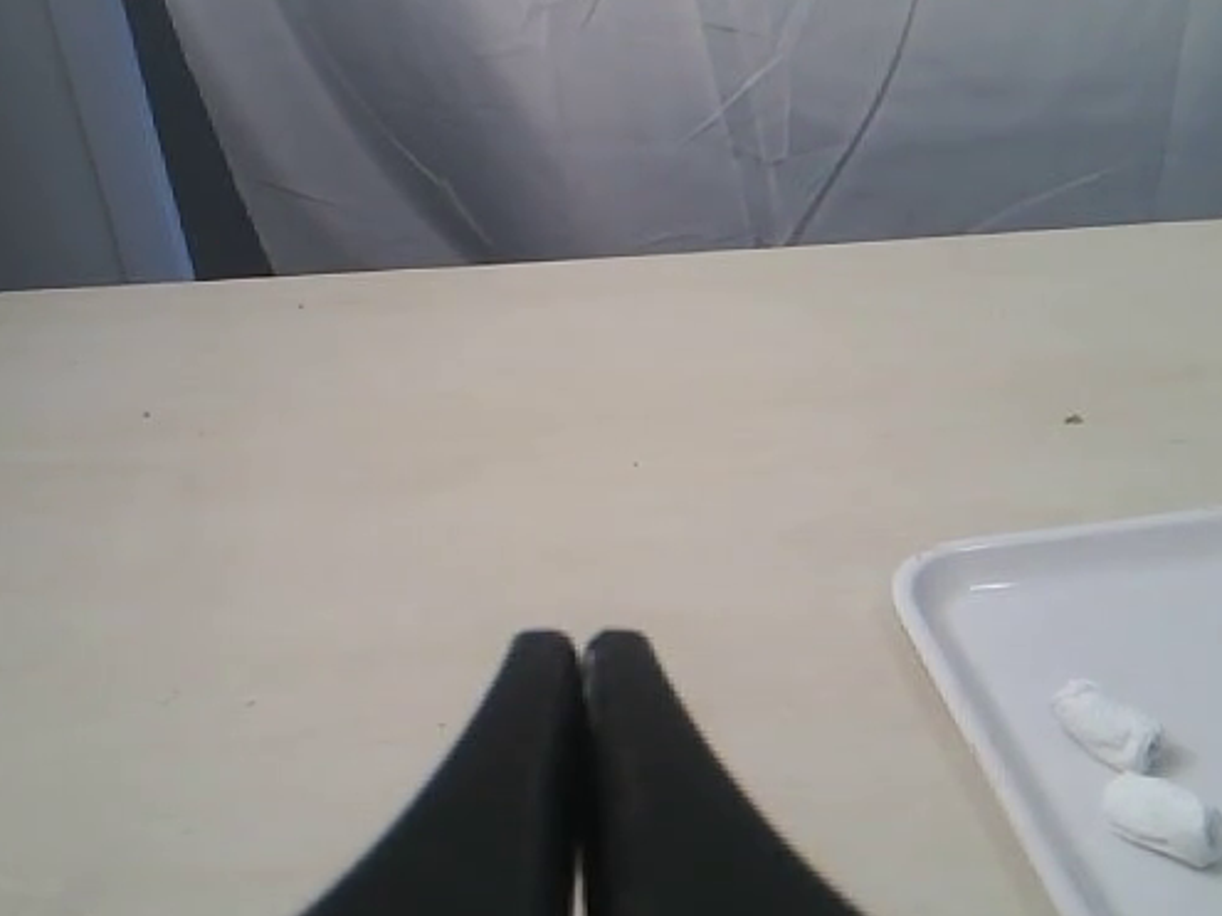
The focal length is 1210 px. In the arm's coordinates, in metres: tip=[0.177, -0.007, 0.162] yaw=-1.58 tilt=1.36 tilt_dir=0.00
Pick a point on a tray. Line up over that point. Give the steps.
Tray: at (1220, 618)
Going straight down, the gripper lands: below the image
Gap right in the image ≈ 0.193 m
Gap up in the image ≈ 0.206 m
Image right, in the arm's axes = (cos(yaw), sin(yaw)) = (cos(-1.58), sin(-1.58)) = (-0.009, -1.000)
Image up, in the arm's axes = (-sin(yaw), cos(yaw)) = (1.000, -0.009)
Move = gap right × image right + gap up × image up = 0.193 × (-0.009, -1.000) + 0.206 × (1.000, -0.009) = (0.204, -0.195) m
New position = tip + move = (0.177, -0.007) + (0.204, -0.195) = (0.381, -0.202) m
Length of the move = √(0.204² + (-0.195)²) = 0.282 m
Lined up before the move (within 0.02 m)? 0.282 ≥ 0.02, so no
